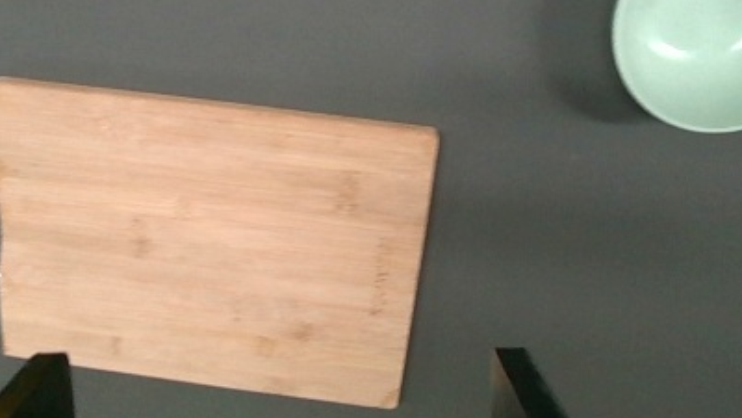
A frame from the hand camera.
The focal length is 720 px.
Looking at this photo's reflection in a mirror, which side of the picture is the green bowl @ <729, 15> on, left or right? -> left
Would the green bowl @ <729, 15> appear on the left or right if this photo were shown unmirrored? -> right
